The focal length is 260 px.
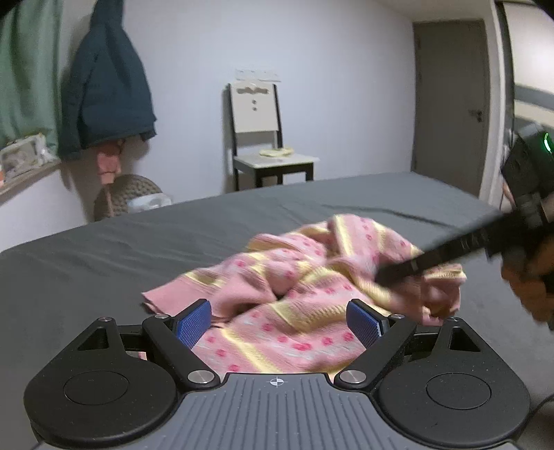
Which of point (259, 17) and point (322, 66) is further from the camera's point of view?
point (322, 66)

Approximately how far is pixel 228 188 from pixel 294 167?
1.941 ft

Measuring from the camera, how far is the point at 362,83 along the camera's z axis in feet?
6.526

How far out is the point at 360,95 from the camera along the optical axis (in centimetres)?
203.7

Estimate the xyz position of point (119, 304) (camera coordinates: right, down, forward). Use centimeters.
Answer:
(-22.9, 9.5, 32.1)

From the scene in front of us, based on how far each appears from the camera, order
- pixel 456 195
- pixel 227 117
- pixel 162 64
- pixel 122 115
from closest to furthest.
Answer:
1. pixel 456 195
2. pixel 122 115
3. pixel 162 64
4. pixel 227 117

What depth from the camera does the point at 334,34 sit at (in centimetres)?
166.7

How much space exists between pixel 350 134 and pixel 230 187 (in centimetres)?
119.6

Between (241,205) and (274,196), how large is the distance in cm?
11.1

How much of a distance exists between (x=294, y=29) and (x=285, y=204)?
175.4 cm

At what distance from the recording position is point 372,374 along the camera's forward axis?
0.064 meters

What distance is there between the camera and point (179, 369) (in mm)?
65

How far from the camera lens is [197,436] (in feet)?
0.135

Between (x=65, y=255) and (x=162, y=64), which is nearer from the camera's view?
(x=65, y=255)

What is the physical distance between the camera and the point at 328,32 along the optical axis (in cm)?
163.7

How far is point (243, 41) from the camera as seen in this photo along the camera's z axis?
1410mm

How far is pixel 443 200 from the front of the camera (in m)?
0.711

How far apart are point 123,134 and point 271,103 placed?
1.043m

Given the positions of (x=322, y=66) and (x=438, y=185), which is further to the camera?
(x=322, y=66)

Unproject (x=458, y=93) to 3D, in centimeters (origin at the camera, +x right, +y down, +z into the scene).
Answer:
(189.2, -152.1, 187.8)

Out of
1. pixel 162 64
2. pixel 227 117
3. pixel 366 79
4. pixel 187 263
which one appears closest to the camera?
pixel 187 263

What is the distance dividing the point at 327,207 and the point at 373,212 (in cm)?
12.0

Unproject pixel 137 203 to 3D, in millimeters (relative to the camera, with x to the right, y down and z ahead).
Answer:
(-800, -206, 1340)
